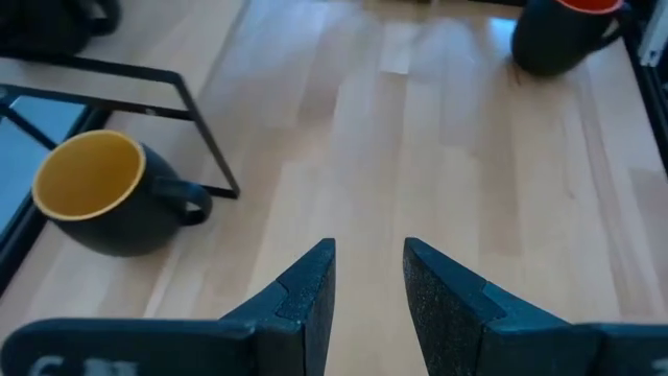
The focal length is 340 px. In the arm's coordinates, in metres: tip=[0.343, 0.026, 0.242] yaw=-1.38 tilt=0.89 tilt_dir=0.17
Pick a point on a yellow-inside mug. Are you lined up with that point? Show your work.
Yellow-inside mug: pixel (94, 200)
Where the gripper would land if lowered straight down: (342, 344)
Gap right in the image ≈ -0.235 m
Gap up in the image ≈ 0.117 m
Image right, in the arm's axes = (cos(yaw), sin(yaw)) = (cos(-1.38), sin(-1.38)) = (0.190, -0.982)
Image up, in the arm's axes = (-sin(yaw), cos(yaw)) = (0.982, 0.190)
Move = gap right × image right + gap up × image up = -0.235 × (0.190, -0.982) + 0.117 × (0.982, 0.190) = (0.070, 0.253) m
New position = tip + move = (0.343, 0.026) + (0.070, 0.253) = (0.413, 0.279) m
Length of the move = √(0.070² + 0.253²) = 0.263 m
Lined up (within 0.02 m)? 0.263 ≥ 0.02, so no
